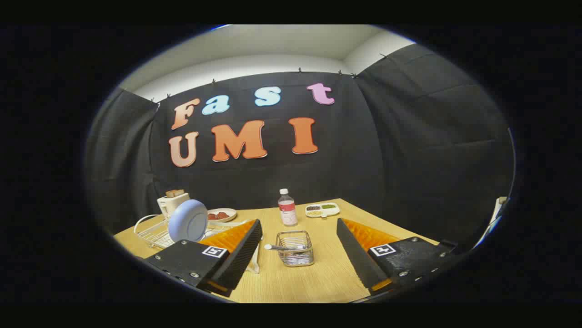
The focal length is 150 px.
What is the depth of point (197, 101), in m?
0.81
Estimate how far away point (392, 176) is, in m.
0.86
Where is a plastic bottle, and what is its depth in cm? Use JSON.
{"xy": [285, 202], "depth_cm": 52.2}
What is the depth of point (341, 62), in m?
1.07
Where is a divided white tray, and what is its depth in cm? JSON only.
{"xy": [314, 213], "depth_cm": 63.7}
